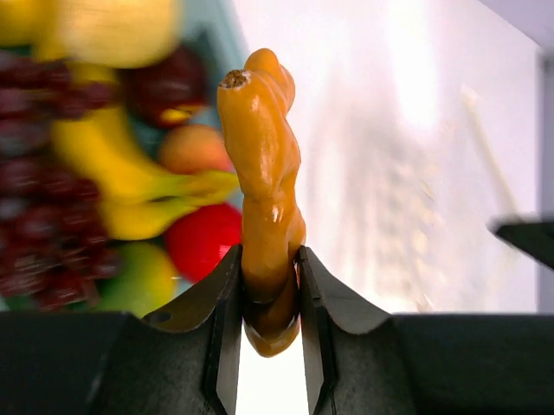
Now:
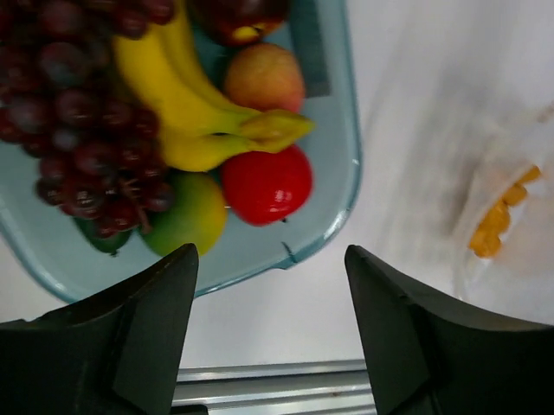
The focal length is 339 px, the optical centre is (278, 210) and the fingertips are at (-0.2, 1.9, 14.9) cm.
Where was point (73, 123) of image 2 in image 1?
[16, 191]
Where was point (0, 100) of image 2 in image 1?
out of view
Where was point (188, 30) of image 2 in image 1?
[122, 116]
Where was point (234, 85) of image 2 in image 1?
[168, 158]
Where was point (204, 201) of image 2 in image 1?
[151, 265]
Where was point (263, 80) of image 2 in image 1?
[194, 151]
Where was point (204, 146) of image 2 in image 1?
[146, 211]
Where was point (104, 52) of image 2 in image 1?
[46, 131]
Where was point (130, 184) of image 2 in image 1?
[74, 254]
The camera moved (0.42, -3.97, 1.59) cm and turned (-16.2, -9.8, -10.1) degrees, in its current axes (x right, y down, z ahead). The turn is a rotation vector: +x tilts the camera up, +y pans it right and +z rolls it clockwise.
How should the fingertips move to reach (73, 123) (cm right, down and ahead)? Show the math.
In image 1: (16, 191)
Lens distortion: small
With the camera's turn undone = (16, 191) rotated by (16.2, 9.8, 10.1) degrees = (99, 58)
Parallax in y = 58 - 123 = -65 px
Pixels from centre = 58 - 210 = -152 px
Depth = (focal length * move down - pixels from centre * move ahead) / parallax = (339 * (-3.97) - (-152) * 1.59) / (-65) = (-1345.83 - (-241.68)) / (-65) = -1104.15 / (-65) = 17.0 cm
Right of the camera ~ -10.4 cm
Down from the camera ~ -4.5 cm
Offset = (right, down, depth) - fingertips = (-10.4, -4.5, 17.0) - (-0.2, 1.9, 14.9) = (-10.2, -6.4, 2.1) cm
Between the fingers? no
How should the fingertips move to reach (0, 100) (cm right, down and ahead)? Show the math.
In image 1: out of view, so can't triangulate
Estimated depth ~ 16.9 cm
Right of the camera ~ -14.1 cm
Down from the camera ~ -5.6 cm
Offset = (right, down, depth) - fingertips = (-14.1, -5.6, 16.9) - (-0.2, 1.9, 14.9) = (-13.9, -7.5, 2.0) cm
Between the fingers? no
